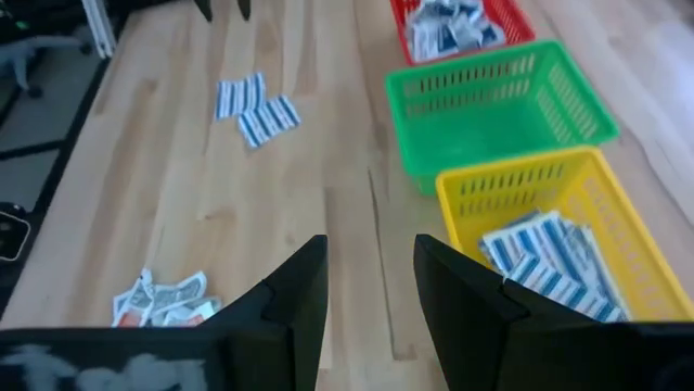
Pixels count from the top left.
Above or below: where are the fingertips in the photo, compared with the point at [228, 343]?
In the photo, the fingertips are above the point at [228, 343].
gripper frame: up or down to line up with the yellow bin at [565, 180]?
To aim directly at the yellow bin at [565, 180], the end effector must shift, in its own frame, down.
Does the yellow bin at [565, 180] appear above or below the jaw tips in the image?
In the image, the yellow bin at [565, 180] is above the jaw tips.
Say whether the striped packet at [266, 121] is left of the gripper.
yes
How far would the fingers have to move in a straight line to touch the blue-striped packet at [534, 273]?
That's about 183 millimetres.
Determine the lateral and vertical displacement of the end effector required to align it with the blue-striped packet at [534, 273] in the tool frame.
It's 119 millimetres to the right and 81 millimetres down.
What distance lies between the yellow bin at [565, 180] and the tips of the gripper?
It's 220 millimetres.
